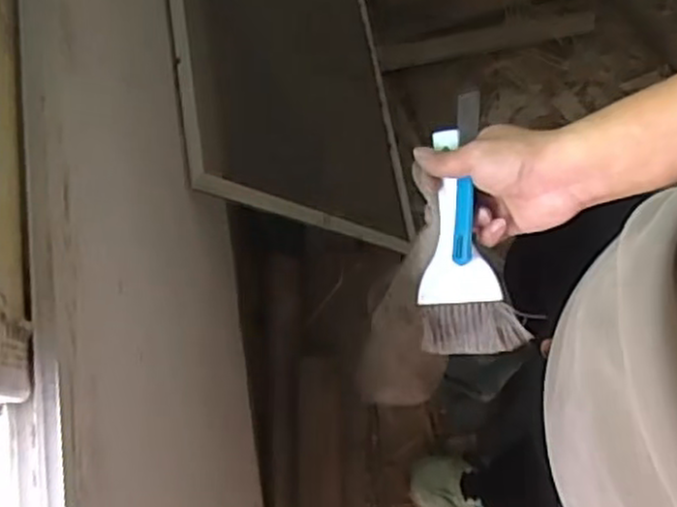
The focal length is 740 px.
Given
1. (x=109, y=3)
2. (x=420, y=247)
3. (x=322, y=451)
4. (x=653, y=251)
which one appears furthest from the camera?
(x=322, y=451)

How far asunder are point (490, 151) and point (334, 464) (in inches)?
34.56

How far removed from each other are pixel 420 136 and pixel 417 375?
2.808 ft

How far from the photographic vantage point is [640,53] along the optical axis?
1594 millimetres

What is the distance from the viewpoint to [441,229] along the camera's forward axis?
60.8cm

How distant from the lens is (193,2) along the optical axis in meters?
1.338

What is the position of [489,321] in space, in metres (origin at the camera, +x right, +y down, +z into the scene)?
(0.120, 0.054, 0.588)

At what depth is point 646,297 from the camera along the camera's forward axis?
0.361 metres

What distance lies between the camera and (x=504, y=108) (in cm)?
155.9

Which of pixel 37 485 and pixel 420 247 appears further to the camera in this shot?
pixel 420 247

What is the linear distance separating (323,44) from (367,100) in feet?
0.456

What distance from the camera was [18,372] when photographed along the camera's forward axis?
16.16 inches

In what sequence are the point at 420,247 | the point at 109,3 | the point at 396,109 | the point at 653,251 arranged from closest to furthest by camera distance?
the point at 653,251, the point at 420,247, the point at 109,3, the point at 396,109

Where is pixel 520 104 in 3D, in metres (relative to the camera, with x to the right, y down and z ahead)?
(0.385, -0.316, 1.558)

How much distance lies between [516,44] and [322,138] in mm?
465

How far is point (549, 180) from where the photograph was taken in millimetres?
539

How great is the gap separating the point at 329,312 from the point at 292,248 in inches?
5.39

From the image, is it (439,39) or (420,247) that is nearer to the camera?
(420,247)

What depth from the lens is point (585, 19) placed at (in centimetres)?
152.2

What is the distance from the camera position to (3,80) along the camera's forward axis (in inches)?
17.85

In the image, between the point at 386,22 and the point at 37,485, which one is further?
the point at 386,22

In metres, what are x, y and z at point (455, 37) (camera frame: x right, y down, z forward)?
(0.243, -0.449, 1.532)

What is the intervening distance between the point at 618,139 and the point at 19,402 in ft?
1.382
